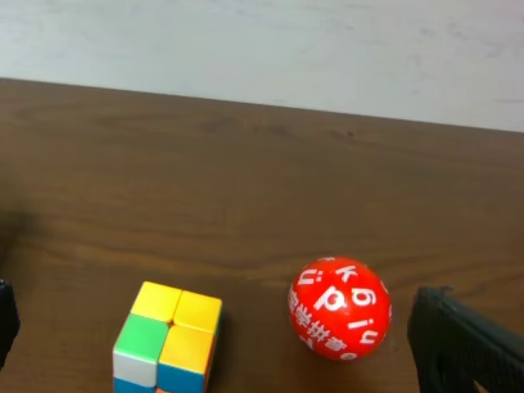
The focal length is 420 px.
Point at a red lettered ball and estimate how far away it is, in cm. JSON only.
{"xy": [340, 308], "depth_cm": 24.1}
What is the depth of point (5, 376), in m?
0.244
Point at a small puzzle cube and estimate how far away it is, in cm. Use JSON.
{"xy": [166, 343], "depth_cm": 21.6}
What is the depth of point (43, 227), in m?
0.352
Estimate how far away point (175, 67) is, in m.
0.594
